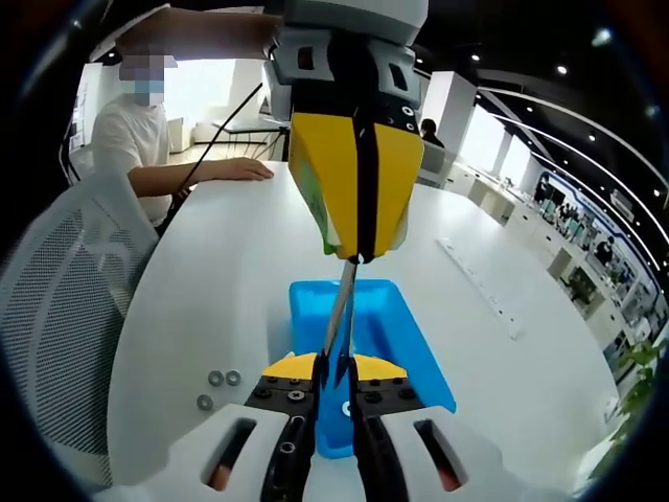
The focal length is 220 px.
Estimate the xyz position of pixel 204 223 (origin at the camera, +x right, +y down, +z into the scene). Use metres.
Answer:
(-0.240, -0.059, 0.347)

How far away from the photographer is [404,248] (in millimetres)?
426

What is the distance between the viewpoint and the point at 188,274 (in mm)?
251

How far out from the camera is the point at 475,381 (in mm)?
211

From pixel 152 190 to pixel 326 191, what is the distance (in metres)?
0.605

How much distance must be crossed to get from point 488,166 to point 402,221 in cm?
571.0

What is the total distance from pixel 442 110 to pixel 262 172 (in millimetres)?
4090

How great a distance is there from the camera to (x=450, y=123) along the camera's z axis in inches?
126.75

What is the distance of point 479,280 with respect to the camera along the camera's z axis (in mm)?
398

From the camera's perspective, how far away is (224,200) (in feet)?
1.392

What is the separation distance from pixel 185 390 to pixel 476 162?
5463 millimetres

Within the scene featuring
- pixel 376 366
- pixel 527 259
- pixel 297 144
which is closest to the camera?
pixel 297 144

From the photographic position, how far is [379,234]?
6.7 centimetres

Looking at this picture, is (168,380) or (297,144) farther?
(168,380)

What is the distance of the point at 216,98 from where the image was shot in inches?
110.60

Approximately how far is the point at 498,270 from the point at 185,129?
4.471 metres

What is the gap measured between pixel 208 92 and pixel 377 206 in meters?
4.571

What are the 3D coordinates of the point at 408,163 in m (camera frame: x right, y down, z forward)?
(0.025, -0.032, 0.070)

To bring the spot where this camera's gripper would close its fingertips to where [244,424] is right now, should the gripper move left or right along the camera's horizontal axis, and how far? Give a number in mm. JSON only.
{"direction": "left", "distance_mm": 32}

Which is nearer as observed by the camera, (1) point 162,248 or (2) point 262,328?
(2) point 262,328

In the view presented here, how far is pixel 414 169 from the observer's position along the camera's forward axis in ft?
0.231

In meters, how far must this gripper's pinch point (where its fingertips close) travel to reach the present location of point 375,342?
0.127

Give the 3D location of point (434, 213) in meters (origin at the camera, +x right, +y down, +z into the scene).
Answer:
(0.308, -0.133, 0.642)

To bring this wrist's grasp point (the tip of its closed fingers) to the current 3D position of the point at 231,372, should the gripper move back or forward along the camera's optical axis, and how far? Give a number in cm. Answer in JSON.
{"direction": "forward", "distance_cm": 4.8}

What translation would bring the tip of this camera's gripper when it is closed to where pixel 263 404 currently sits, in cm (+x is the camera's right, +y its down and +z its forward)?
(-2.9, -1.1, -6.5)

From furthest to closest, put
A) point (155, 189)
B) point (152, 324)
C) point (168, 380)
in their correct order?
1. point (155, 189)
2. point (152, 324)
3. point (168, 380)

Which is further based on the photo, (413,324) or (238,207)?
(238,207)
